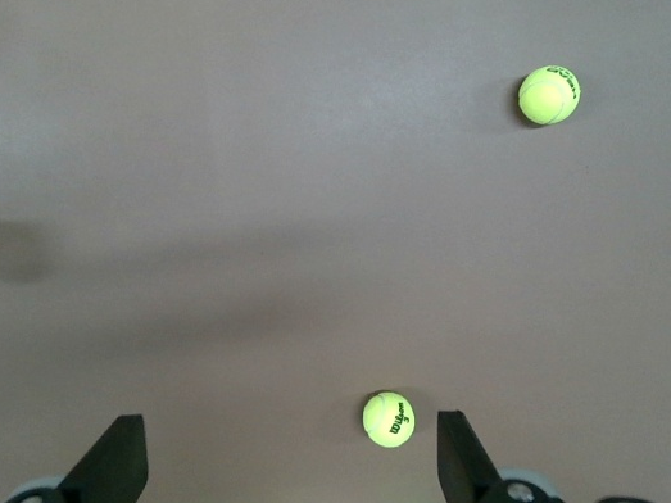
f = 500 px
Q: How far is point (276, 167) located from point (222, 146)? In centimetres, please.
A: 7.2 cm
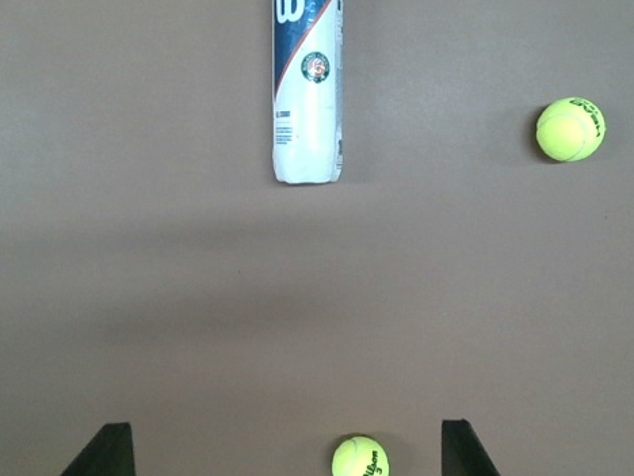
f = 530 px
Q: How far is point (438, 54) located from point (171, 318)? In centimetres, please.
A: 43.8 cm
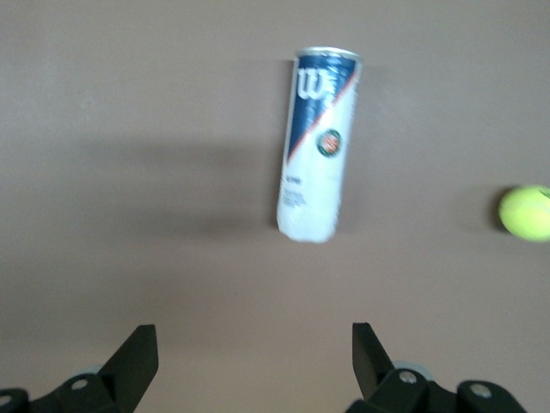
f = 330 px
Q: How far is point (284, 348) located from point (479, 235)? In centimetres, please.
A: 31.7 cm
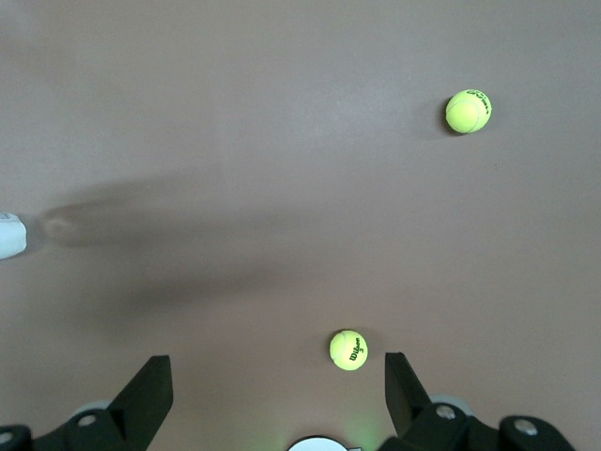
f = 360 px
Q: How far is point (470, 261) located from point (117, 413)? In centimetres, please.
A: 66.1 cm
